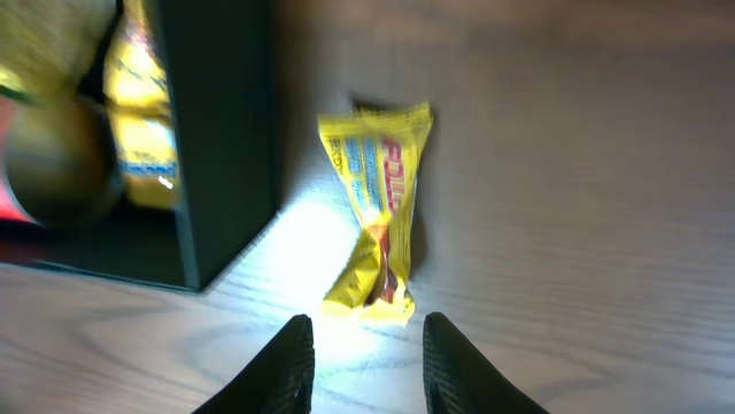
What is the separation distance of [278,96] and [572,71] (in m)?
0.141

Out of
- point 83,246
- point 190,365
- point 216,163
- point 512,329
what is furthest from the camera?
point 190,365

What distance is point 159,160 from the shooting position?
18.7cm

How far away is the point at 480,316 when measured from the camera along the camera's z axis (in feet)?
0.718

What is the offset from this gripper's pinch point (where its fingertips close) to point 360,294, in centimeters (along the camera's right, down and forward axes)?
(-0.2, 0.9, 8.7)

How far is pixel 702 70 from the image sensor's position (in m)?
0.159

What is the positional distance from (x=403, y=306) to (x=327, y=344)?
8.3cm

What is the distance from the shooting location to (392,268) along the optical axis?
178 mm

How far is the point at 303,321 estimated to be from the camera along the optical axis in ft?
0.282

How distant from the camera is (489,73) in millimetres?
173

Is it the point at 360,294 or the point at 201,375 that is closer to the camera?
the point at 360,294

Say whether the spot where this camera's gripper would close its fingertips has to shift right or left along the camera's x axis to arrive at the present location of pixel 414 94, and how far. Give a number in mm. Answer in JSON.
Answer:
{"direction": "right", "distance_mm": 25}

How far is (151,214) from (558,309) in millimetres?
237

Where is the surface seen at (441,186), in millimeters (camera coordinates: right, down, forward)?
(41, -9, 196)

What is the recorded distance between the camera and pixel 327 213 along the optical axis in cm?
21.3

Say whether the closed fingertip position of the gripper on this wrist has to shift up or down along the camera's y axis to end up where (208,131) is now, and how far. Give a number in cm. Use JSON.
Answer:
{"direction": "up", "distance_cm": 6.2}

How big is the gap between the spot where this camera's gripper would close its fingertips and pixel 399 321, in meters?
0.107

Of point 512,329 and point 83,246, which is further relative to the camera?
point 512,329

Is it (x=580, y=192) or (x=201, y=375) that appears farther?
(x=201, y=375)

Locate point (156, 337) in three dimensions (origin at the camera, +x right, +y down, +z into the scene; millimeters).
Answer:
(-152, 97, 272)

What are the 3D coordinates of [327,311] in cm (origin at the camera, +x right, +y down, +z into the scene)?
(-1.8, 5.2, 18.1)

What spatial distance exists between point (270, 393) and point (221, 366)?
24.6cm

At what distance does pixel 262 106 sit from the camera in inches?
7.13

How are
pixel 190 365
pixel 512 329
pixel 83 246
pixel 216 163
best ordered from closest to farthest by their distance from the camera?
pixel 216 163 < pixel 83 246 < pixel 512 329 < pixel 190 365

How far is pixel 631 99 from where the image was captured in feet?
0.547

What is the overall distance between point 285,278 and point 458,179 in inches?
4.79

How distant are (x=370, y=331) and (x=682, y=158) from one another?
18.8cm
